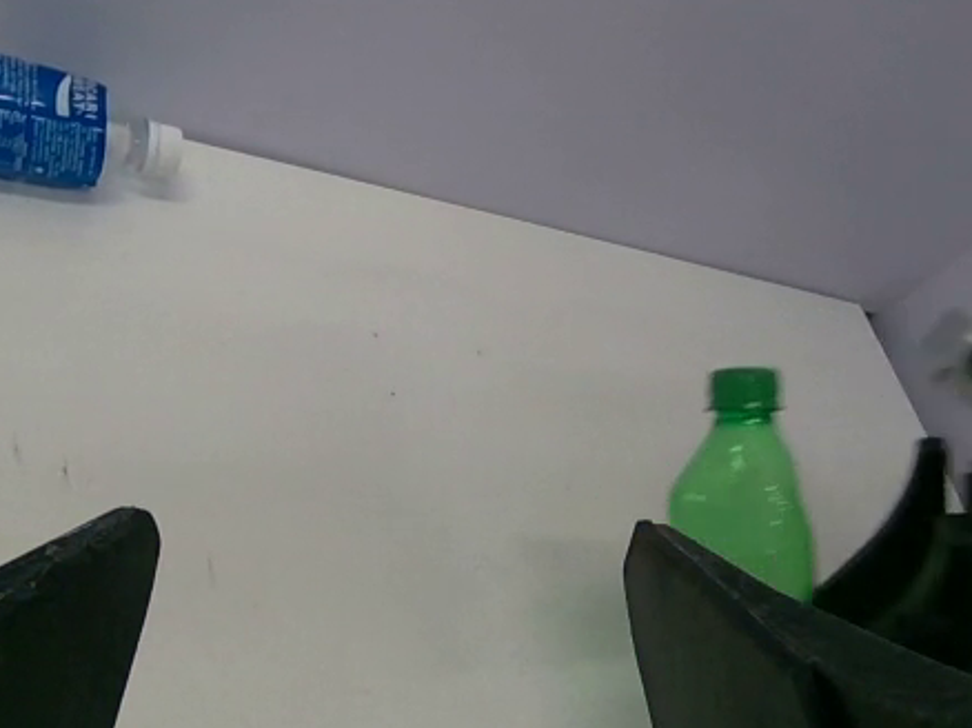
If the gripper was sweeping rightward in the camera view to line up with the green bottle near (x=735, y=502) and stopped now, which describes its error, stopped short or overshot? Stopped short.
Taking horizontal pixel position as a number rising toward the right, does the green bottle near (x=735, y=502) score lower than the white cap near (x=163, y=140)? No.
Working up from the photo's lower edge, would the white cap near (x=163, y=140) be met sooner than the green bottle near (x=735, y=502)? No.
